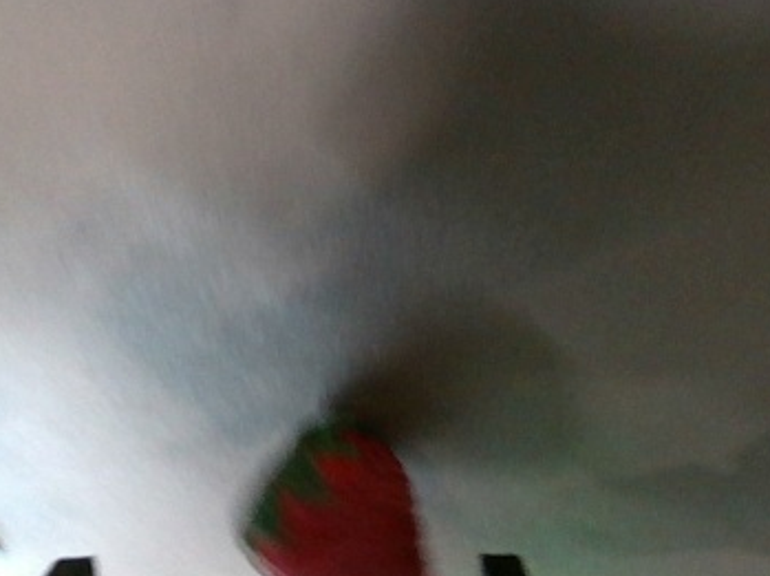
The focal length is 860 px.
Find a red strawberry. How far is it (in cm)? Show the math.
Location: (332, 532)
Opposite edges: (260, 504), (415, 521)
Size in the image = √((415 - 260)² + (521 - 504)²) = 156 px
Actual size ≈ 3.1 cm
Depth = focal length · actual size / size in the image = 860 · 3.1 / 156 = 17.1 cm
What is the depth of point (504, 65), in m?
0.088
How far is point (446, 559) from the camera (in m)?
0.206
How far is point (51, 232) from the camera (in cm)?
16.5
